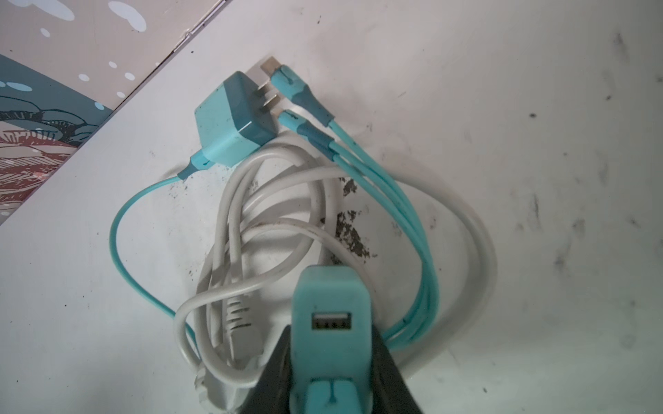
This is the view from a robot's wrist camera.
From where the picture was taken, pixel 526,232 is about 10 cm away.
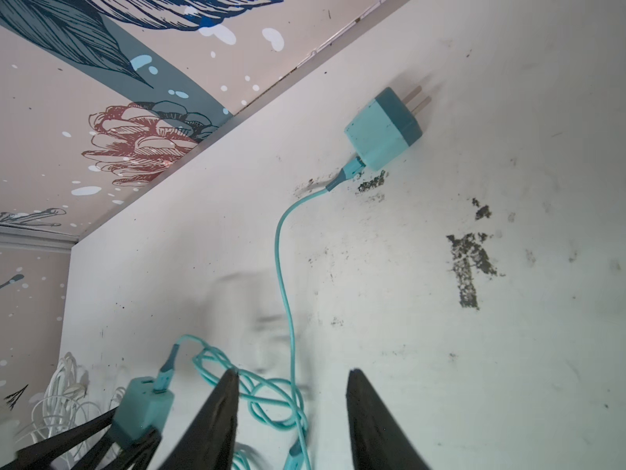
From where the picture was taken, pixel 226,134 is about 35 cm away.
